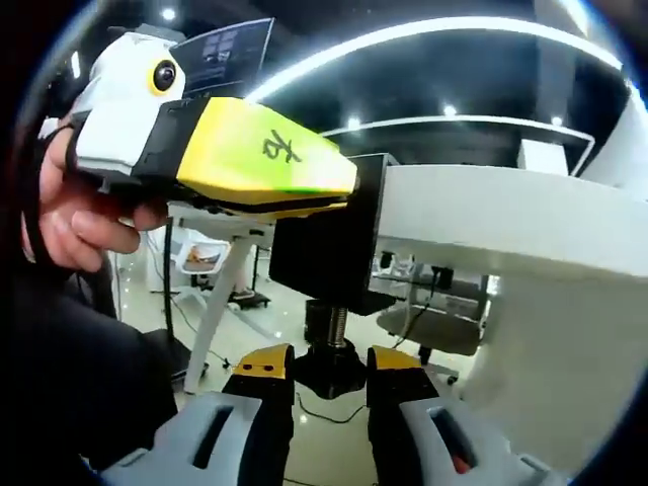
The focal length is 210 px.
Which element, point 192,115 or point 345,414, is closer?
point 192,115

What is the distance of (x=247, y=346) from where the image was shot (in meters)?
1.16

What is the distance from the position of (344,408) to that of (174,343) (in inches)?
35.34

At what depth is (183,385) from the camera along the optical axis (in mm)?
576

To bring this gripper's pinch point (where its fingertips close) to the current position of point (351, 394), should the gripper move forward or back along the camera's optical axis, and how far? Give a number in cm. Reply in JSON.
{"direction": "forward", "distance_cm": 74.7}

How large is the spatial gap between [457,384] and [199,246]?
192.5 cm

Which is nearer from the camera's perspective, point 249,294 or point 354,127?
point 249,294

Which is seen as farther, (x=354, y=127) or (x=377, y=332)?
(x=354, y=127)

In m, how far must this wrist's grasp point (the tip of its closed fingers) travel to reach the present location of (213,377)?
1.06

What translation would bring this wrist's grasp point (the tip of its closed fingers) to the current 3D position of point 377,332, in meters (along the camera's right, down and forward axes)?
(0.381, 0.771, 1.673)

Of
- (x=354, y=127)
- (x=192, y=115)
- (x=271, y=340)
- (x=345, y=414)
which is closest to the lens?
(x=192, y=115)

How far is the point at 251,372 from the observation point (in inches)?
2.84

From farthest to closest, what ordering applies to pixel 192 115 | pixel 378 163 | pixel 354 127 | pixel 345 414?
1. pixel 354 127
2. pixel 345 414
3. pixel 378 163
4. pixel 192 115

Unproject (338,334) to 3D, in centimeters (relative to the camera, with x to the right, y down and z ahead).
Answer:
(0.2, 4.4, 9.5)

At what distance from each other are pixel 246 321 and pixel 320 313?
645mm

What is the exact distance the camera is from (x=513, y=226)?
0.138ft

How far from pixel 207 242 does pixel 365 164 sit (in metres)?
1.53

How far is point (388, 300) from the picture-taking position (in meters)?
0.08

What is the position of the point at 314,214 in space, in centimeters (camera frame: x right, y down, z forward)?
(-0.7, -1.0, 7.6)

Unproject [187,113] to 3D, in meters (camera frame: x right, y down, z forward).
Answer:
(-0.038, -0.034, 0.038)

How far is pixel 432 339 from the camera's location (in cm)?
77.6

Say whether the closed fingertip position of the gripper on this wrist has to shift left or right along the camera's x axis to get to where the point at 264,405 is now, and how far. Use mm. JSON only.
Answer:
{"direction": "left", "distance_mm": 35}

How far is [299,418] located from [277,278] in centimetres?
91.6

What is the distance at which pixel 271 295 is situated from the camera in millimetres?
2396

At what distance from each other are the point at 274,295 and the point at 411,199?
2552 millimetres

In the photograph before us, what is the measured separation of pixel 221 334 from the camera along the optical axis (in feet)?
3.94

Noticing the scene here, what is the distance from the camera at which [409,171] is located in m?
0.06
